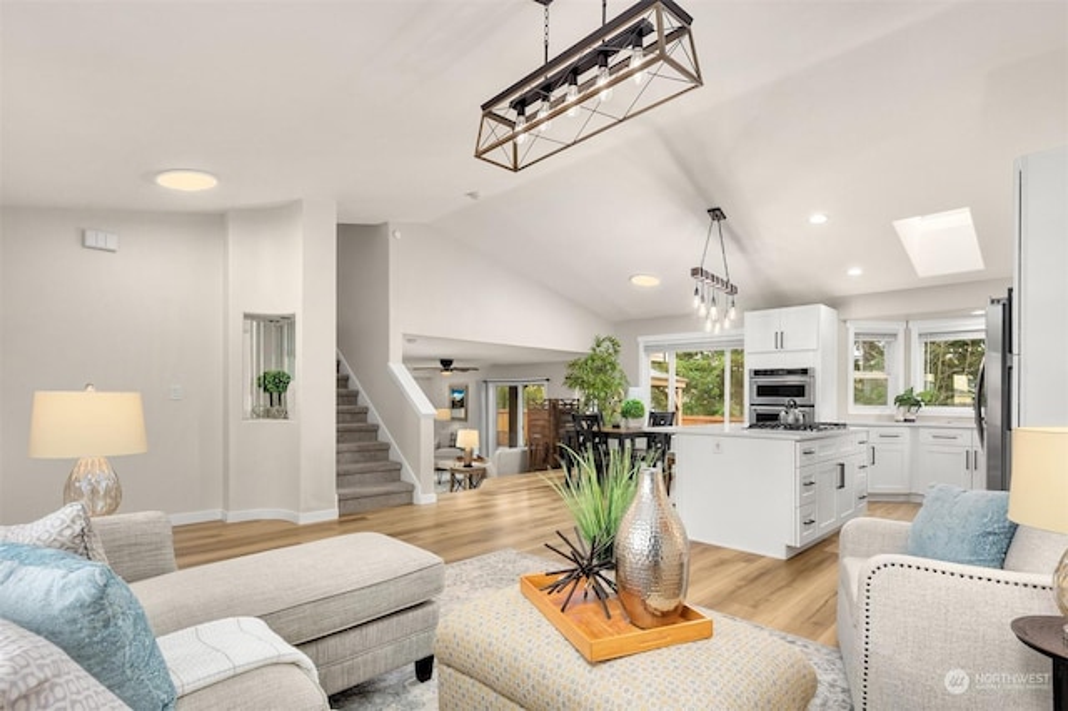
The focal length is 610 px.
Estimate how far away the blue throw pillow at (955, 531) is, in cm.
192.3
